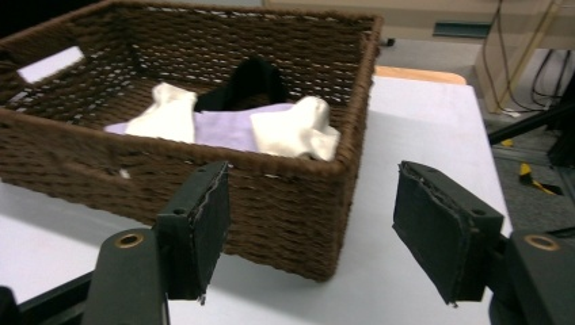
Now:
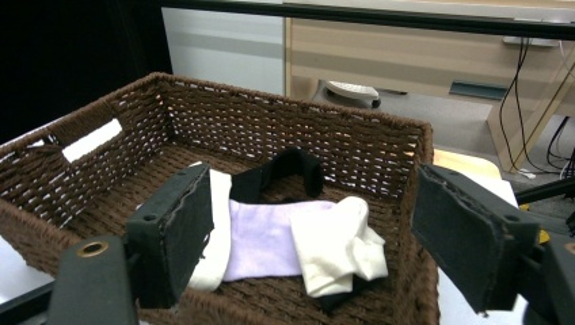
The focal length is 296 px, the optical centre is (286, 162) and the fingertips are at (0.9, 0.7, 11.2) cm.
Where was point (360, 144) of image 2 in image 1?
[318, 48]
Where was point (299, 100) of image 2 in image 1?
[255, 9]
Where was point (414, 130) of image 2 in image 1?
[367, 23]
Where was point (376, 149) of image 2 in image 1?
[334, 52]
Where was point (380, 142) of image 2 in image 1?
[337, 43]
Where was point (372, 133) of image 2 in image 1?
[328, 34]
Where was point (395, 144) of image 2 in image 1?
[351, 43]
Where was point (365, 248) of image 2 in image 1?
[322, 138]
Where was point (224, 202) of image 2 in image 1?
[188, 114]
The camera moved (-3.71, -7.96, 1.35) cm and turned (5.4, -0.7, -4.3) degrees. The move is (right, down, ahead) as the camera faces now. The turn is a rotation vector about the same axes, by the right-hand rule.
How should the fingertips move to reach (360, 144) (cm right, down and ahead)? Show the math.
Same point in image 1: (318, 48)
Lens distortion: small
Without the rotation = (318, 48) rotated by (-5.4, 0.7, 4.3) degrees = (328, 82)
Disparity in y = 82 - 144 = -62 px
Pixels from centre = 82 - 162 = -80 px
Depth = (focal length × move down - pixels from centre × move ahead) / disparity = (296 × (-7.96) - (-80) × 1.35) / (-62) = (-2356.16 - (-108)) / (-62) = -2248.16 / (-62) = 36.3 cm
Right of the camera = (x - centre x) × depth / focal length = (360 - 286) × 36.3 / 296 = 9.1 cm
Down from the camera = (y - centre y) × depth / focal length = (144 - 162) × 36.3 / 296 = -2.2 cm
Offset = (right, down, depth) - fingertips = (9.1, -2.2, 36.3) - (0.9, 0.7, 11.2) = (8.2, -2.9, 25.1) cm
Is that point where the fingertips would close? no
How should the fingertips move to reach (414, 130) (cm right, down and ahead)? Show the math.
Same point in image 1: (367, 23)
Lens distortion: small
Without the rotation = (367, 23) rotated by (-5.4, 0.7, 4.3) degrees = (377, 62)
Disparity in y = 62 - 130 = -68 px
Pixels from centre = 62 - 162 = -100 px
Depth = (focal length × move down - pixels from centre × move ahead) / disparity = (296 × (-7.96) - (-100) × 1.35) / (-68) = (-2356.16 - (-135)) / (-68) = -2221.16 / (-68) = 32.7 cm
Right of the camera = (x - centre x) × depth / focal length = (414 - 286) × 32.7 / 296 = 14.1 cm
Down from the camera = (y - centre y) × depth / focal length = (130 - 162) × 32.7 / 296 = -3.5 cm
Offset = (right, down, depth) - fingertips = (14.1, -3.5, 32.7) - (0.9, 0.7, 11.2) = (13.2, -4.2, 21.5) cm
Is that point where the fingertips would close? no
